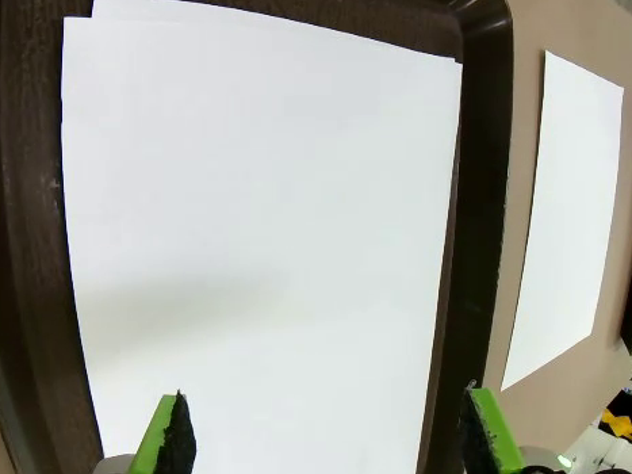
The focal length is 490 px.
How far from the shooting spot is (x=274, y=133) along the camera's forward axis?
21.1 cm

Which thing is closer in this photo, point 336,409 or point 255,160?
point 255,160

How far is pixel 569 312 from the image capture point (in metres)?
0.47

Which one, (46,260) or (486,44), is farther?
(486,44)

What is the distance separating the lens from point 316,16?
213mm

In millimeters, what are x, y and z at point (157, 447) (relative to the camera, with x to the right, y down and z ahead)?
(-40, 53, 112)

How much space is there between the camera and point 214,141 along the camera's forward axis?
196 mm

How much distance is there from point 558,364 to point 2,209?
530 millimetres

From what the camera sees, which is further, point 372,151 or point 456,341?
point 456,341

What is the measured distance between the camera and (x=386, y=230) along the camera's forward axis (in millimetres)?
266

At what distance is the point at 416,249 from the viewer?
285 mm

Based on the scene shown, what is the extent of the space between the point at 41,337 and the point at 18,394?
0.084ft

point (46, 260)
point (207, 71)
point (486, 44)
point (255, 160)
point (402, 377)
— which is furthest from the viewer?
point (402, 377)

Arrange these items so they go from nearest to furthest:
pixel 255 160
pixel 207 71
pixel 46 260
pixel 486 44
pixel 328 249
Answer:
1. pixel 46 260
2. pixel 207 71
3. pixel 255 160
4. pixel 328 249
5. pixel 486 44

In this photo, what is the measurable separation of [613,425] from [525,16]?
2.63m

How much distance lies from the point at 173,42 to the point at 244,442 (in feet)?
0.63

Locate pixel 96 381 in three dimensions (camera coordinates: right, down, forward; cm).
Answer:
(-9.1, 6.0, 18.3)

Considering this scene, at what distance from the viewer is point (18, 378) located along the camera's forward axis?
0.16 m

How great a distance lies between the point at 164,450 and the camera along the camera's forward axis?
0.375 ft

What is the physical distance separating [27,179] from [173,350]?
95mm

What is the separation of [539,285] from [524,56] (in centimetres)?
20.1

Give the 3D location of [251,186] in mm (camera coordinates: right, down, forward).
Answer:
(-28, -22, 210)

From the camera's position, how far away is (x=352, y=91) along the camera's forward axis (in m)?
0.23
